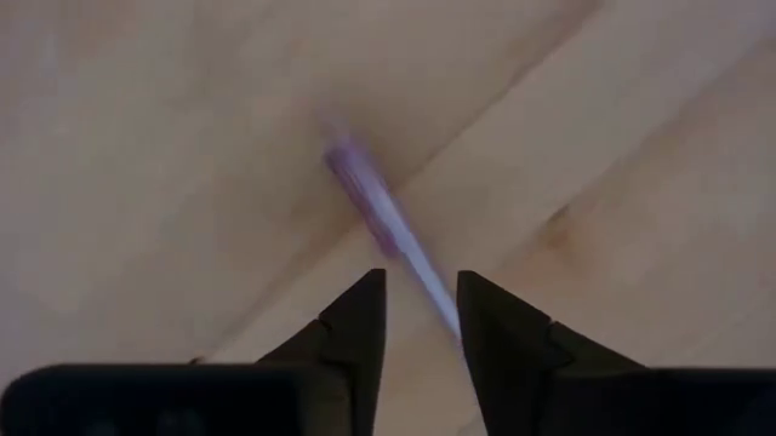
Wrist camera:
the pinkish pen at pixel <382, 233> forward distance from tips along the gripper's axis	3.8 centimeters.
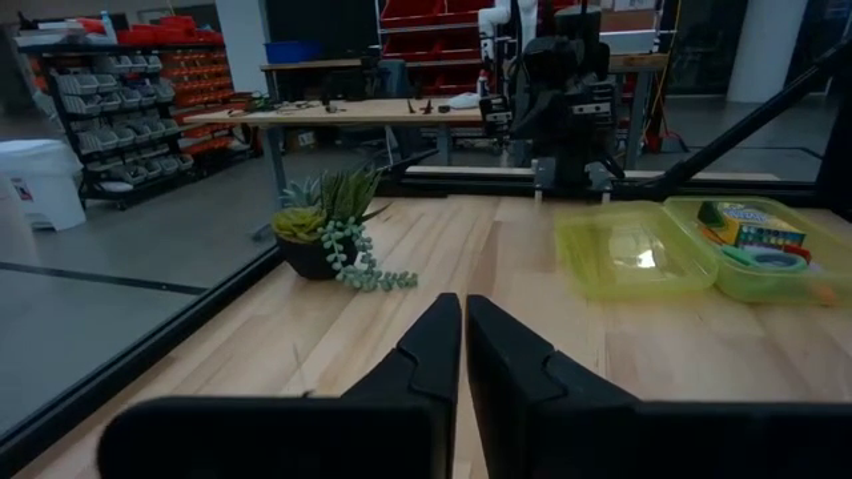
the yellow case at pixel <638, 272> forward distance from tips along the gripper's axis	35.1 centimeters.
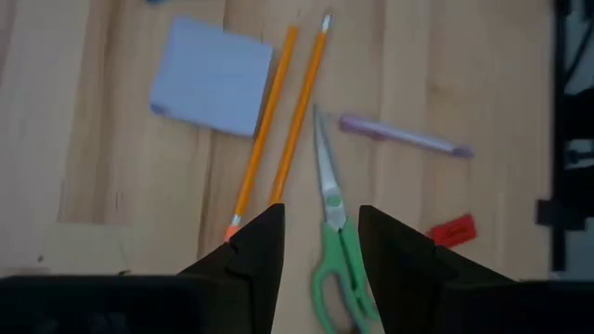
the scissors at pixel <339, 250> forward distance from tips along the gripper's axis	10.8 centimeters.
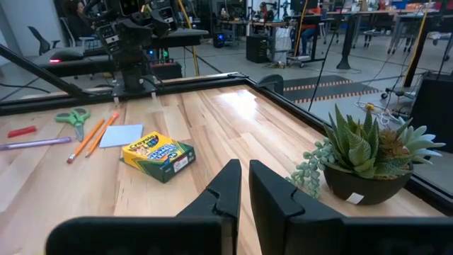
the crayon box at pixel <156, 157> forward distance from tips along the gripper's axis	22.9 centimeters.
